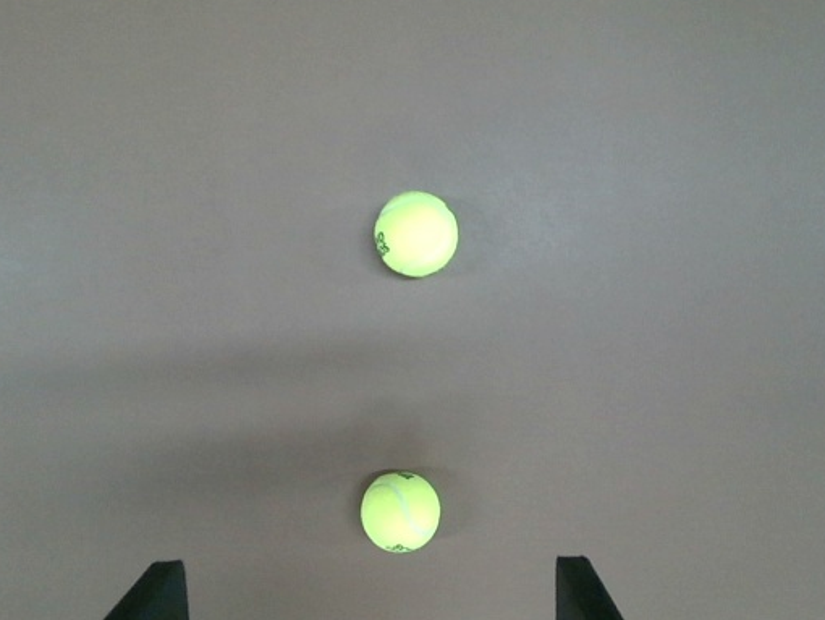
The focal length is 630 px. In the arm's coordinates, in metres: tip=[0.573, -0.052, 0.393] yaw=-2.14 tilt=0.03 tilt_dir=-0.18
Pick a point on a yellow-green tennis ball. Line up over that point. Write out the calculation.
Yellow-green tennis ball: pixel (414, 232)
Where the gripper would land: (402, 370)
Gap right in the image ~ 0.013 m
Gap up in the image ~ 0.115 m
Image right, in the arm's axes = (cos(yaw), sin(yaw)) = (cos(-2.14), sin(-2.14)) = (-0.539, -0.842)
Image up, in the arm's axes = (-sin(yaw), cos(yaw)) = (0.842, -0.539)
Move = gap right * image right + gap up * image up = 0.013 * (-0.539, -0.842) + 0.115 * (0.842, -0.539) = (0.090, -0.073) m
Target = tip + move = (0.573, -0.052) + (0.090, -0.073) = (0.663, -0.125) m
Distance to move = sqrt(0.090**2 + (-0.073)**2) = 0.116 m
Lined up already (within 0.02 m)? 0.116 >= 0.02, so no
